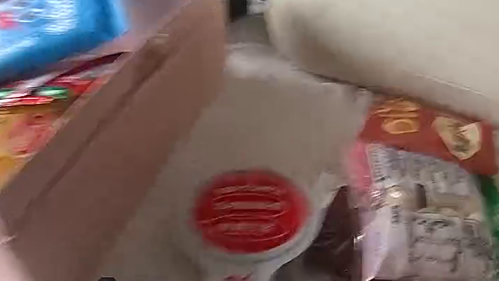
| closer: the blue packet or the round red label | round red label |
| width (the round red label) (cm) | 4.8 |
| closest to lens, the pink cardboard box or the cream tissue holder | pink cardboard box |
